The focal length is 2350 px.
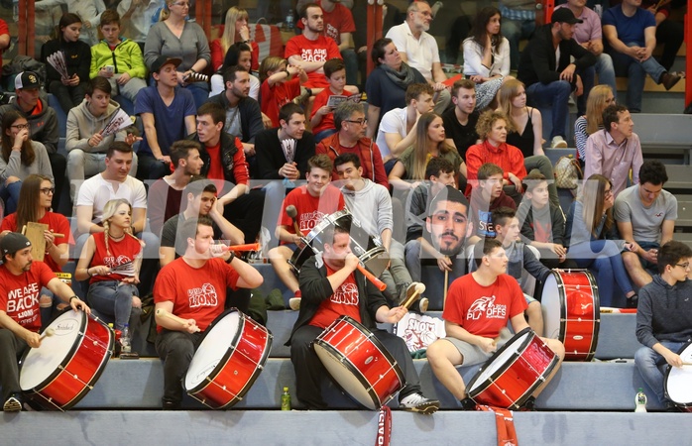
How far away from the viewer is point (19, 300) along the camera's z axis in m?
14.2

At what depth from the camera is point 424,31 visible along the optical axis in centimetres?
2148

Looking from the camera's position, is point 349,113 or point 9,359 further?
point 349,113

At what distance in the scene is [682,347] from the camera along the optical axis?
47.6 ft

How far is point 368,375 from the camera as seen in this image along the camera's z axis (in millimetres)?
13664

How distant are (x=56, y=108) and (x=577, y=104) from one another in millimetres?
4765

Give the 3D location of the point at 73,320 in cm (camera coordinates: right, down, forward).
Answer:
(-161, 58, 1391)

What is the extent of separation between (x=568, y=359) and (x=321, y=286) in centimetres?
192

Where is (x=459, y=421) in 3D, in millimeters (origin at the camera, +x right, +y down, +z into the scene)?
(673, 1179, 13945)

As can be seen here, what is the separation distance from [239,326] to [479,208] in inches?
153

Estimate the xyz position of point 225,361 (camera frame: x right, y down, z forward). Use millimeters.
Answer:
(-690, 792, 13461)

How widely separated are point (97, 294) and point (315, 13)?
652 centimetres

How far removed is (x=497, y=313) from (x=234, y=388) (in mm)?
1951

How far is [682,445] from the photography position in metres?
14.0

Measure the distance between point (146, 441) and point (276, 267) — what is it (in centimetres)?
244

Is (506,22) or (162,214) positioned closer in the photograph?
(162,214)

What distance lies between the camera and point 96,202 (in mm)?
16766

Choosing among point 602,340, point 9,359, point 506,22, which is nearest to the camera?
point 9,359

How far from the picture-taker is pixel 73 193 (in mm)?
17797

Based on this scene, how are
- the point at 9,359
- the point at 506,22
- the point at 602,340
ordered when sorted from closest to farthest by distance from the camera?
1. the point at 9,359
2. the point at 602,340
3. the point at 506,22

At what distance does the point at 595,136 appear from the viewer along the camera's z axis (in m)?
18.8

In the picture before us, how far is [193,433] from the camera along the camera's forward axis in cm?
1386

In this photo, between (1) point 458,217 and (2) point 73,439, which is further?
(1) point 458,217
